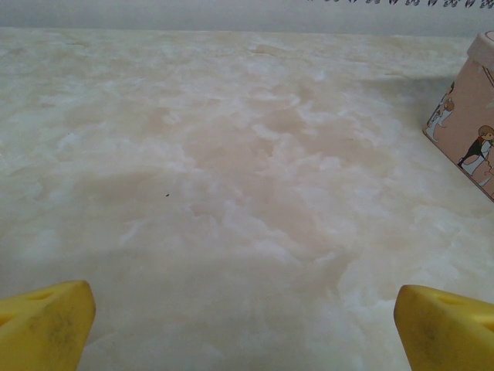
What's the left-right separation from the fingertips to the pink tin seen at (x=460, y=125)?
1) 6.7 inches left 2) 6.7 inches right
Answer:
2
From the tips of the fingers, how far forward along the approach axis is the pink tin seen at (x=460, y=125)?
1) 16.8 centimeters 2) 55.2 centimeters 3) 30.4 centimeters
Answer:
1
